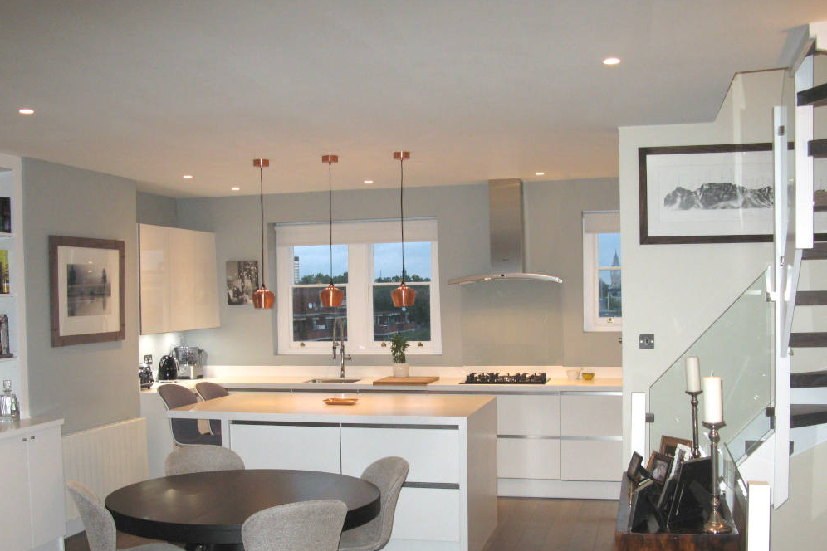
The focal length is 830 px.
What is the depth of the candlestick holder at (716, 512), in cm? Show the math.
Edge pixels: (718, 423), (717, 534)
Physical size ≈ 38.5 cm
Size in the image = √((718 - 717)² + (534 - 423)²) = 111 px
Distance from the camera = focal length · physical size / size in the image = 830 · 38.5 / 111 = 287.9 cm
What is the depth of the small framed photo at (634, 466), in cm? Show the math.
Edge pixels: (639, 453), (631, 482)
Physical size ≈ 13.3 cm
Size in the image = √((639 - 631)² + (482 - 453)²) = 30 px
Distance from the camera = focal length · physical size / size in the image = 830 · 13.3 / 30 = 368.0 cm
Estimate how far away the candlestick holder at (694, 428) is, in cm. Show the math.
Edge pixels: (692, 392), (698, 457)
Physical size ≈ 28.2 cm
Size in the image = √((698 - 692)² + (457 - 392)²) = 65 px
Distance from the camera = focal length · physical size / size in the image = 830 · 28.2 / 65 = 360.1 cm
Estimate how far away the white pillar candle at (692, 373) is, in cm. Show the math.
Edge pixels: (692, 356), (693, 394)
Physical size ≈ 16.3 cm
Size in the image = √((693 - 692)² + (394 - 356)²) = 38 px
Distance from the camera = focal length · physical size / size in the image = 830 · 16.3 / 38 = 356.0 cm
